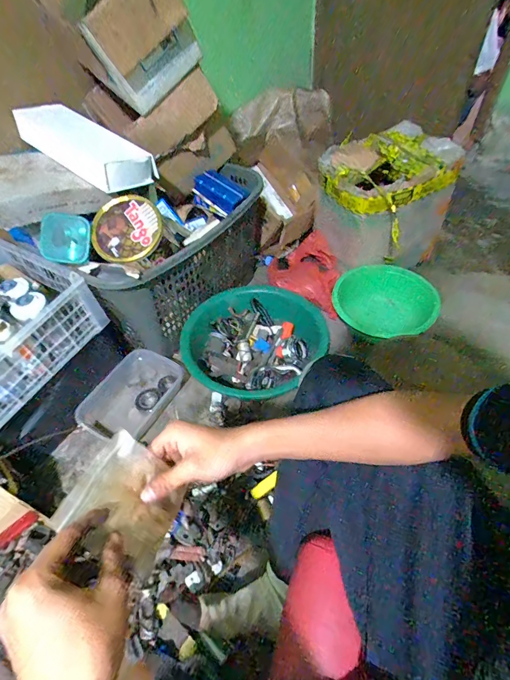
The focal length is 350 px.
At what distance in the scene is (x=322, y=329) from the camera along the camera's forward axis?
0.928 metres

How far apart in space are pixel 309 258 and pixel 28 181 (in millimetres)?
786

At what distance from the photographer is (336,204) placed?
3.141 ft

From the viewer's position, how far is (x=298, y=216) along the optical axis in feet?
3.725

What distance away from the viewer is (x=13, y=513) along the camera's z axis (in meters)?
0.653

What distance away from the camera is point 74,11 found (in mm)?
754

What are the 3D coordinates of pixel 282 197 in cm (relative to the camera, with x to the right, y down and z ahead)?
(9.7, -51.4, 126.8)

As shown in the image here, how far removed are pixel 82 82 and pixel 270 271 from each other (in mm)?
711

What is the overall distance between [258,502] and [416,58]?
0.807 m

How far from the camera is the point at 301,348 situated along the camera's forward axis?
910 millimetres

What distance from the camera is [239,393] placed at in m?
0.771

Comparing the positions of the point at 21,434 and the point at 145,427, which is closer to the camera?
the point at 21,434

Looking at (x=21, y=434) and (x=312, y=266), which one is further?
(x=312, y=266)

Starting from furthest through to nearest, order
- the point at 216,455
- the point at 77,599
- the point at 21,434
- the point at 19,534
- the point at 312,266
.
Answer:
the point at 312,266 > the point at 21,434 > the point at 19,534 > the point at 216,455 > the point at 77,599

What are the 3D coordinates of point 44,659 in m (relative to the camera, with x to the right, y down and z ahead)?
(-0.125, 0.190, 0.210)

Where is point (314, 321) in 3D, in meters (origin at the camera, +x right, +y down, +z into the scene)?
(0.159, -0.048, 0.939)

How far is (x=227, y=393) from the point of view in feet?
2.579

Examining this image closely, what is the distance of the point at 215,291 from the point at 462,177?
2.146ft

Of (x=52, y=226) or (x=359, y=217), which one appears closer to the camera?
(x=52, y=226)

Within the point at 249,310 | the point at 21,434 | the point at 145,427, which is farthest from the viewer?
the point at 249,310

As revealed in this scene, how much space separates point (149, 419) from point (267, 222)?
68.0 cm

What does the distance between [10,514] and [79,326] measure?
376mm

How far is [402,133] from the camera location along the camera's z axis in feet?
3.246
